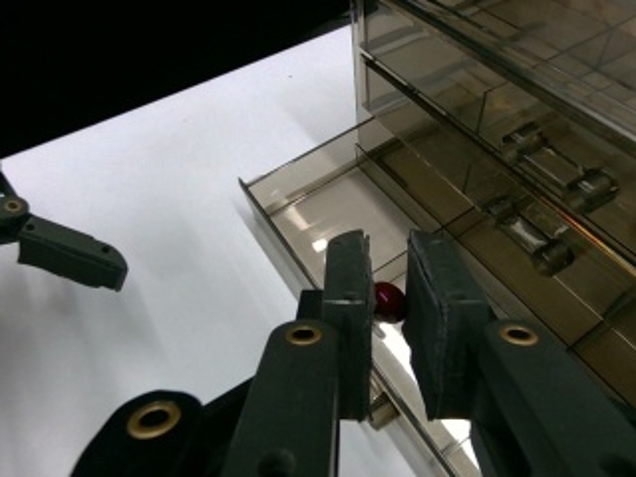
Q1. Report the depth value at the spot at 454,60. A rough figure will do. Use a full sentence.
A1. As far as I can tell, the spot at 454,60 is 15 centimeters from the camera.

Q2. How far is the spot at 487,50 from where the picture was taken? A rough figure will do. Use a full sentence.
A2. From the viewpoint of this photo, the spot at 487,50 is 13 centimeters away.

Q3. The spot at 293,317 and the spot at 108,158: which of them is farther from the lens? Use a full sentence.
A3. Of the spot at 293,317 and the spot at 108,158, the one sitting further away is the spot at 108,158.

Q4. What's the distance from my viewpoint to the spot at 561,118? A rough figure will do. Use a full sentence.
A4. From the lens, the spot at 561,118 is about 12 centimeters away.

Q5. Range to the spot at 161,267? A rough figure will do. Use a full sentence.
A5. The spot at 161,267 lies at roughly 23 centimeters from the camera.

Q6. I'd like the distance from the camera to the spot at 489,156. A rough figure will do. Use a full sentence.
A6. Seen from the camera, the spot at 489,156 lies at a depth of 15 centimeters.

